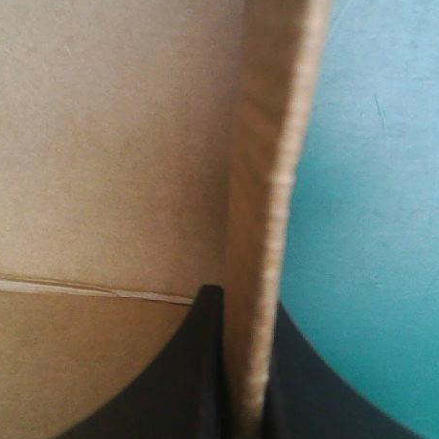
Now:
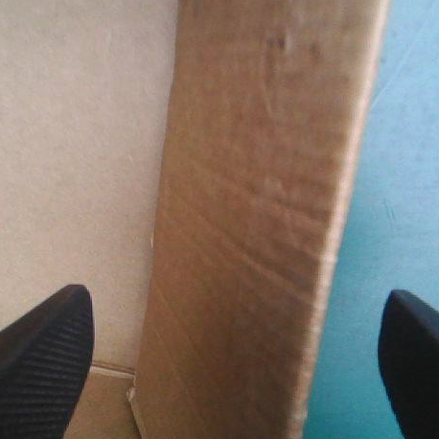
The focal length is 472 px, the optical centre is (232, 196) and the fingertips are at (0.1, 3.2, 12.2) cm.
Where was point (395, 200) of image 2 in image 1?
[386, 95]
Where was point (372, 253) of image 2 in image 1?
[361, 156]
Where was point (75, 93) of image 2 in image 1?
out of view
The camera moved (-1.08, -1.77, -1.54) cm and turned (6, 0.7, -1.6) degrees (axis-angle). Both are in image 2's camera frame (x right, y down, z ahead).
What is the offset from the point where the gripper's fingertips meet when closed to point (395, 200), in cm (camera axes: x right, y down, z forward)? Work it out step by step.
In image 1: (386, 95)
Lens distortion: small
With the camera's turn undone = (386, 95) rotated by (-6, -0.7, 1.6) degrees = (379, 150)
Shift in y = 150 - 200 = -50 px
Pixels from centre = 150 - 196 = -46 px
Depth = (focal length · move down - pixels from centre · move ahead) / shift = (472 · (-1.77) - (-46) · (-1.54)) / (-50) = (-835.44 - 70.84) / (-50) = -906.28 / (-50) = 18.1 cm
Right of the camera = (x - centre x) · depth / focal length = (395 - 232) · 18.1 / 472 = 6.3 cm
Down from the camera = (y - centre y) · depth / focal length = (200 - 196) · 18.1 / 472 = 0.2 cm
Offset = (right, down, depth) - fingertips = (6.3, 0.2, 18.1) - (0.1, 3.2, 12.2) = (6.2, -3.0, 5.9) cm
Is that point where the fingertips would close? no
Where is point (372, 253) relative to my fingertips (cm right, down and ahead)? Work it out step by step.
In image 1: (361, 156)
Lens distortion: small
With the camera's turn undone = (361, 156) rotated by (-6, -0.7, 1.6) degrees = (355, 209)
Shift in y = 209 - 253 = -44 px
Pixels from centre = 209 - 196 = 13 px
Depth = (focal length · move down - pixels from centre · move ahead) / shift = (472 · (-1.77) - 13 · (-1.54)) / (-44) = (-835.44 - (-20.02)) / (-44) = -815.42 / (-44) = 18.5 cm
Right of the camera = (x - centre x) · depth / focal length = (372 - 232) · 18.5 / 472 = 5.5 cm
Down from the camera = (y - centre y) · depth / focal length = (253 - 196) · 18.5 / 472 = 2.2 cm
Offset = (right, down, depth) - fingertips = (5.5, 2.2, 18.5) - (0.1, 3.2, 12.2) = (5.4, -1.0, 6.3) cm
Is that point where the fingertips would close? no
